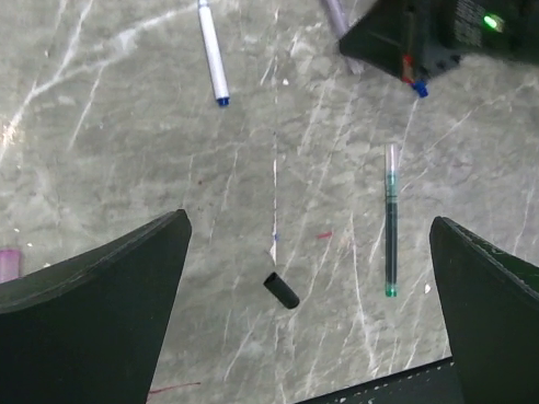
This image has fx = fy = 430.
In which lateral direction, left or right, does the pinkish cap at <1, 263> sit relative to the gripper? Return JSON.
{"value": "left"}
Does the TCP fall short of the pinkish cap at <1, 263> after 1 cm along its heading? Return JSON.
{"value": true}
